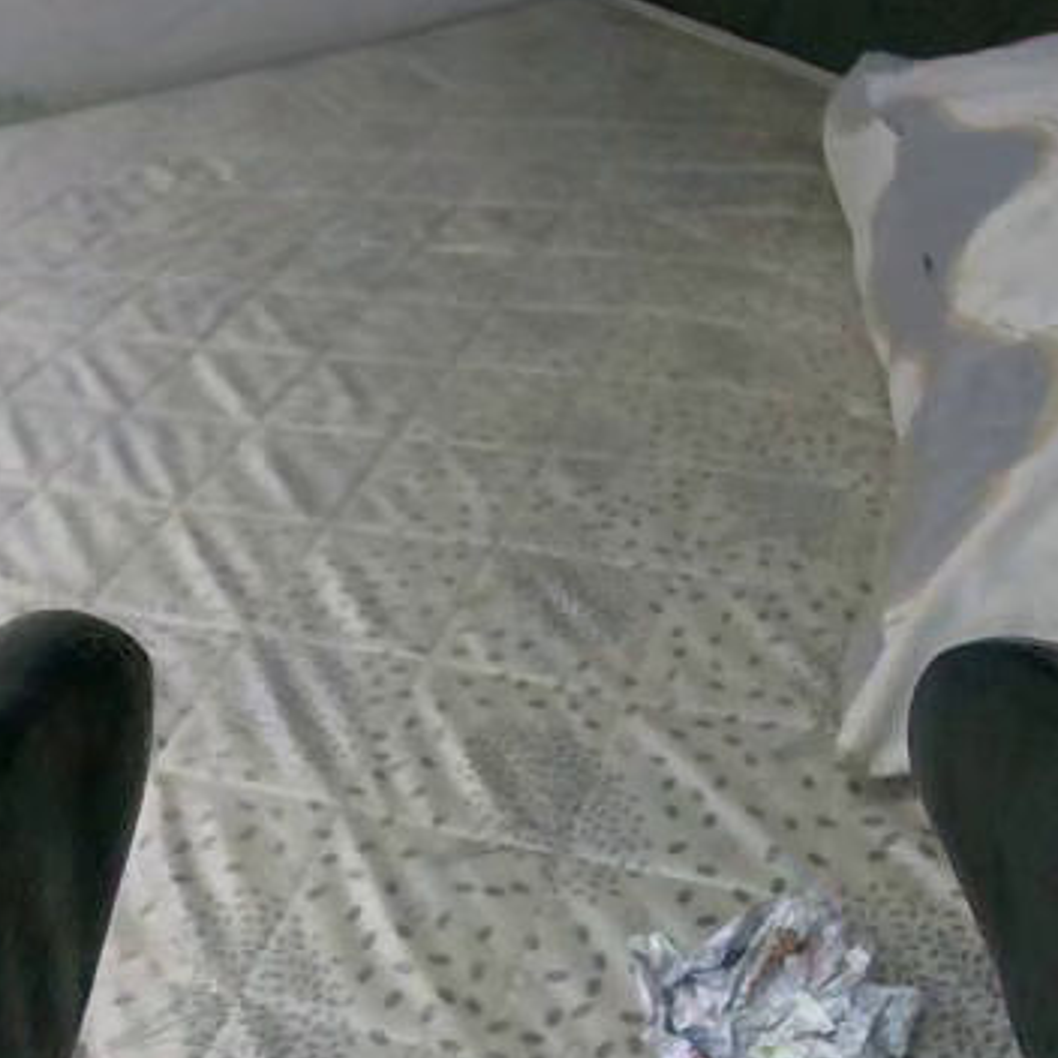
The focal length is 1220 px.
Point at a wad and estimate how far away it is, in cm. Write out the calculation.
Location: (779, 996)
Opposite edges: (642, 997), (918, 1010)
Span in pixels = √((918 − 642)² + (1010 − 997)²) = 276 px
Physical span ≈ 9.4 cm
Distance = focal length × physical span ÷ span in pixels = 1220 × 9.4 ÷ 276 = 41.6 cm
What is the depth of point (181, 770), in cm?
55.0
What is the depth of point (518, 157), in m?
1.074
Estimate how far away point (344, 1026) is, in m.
0.449
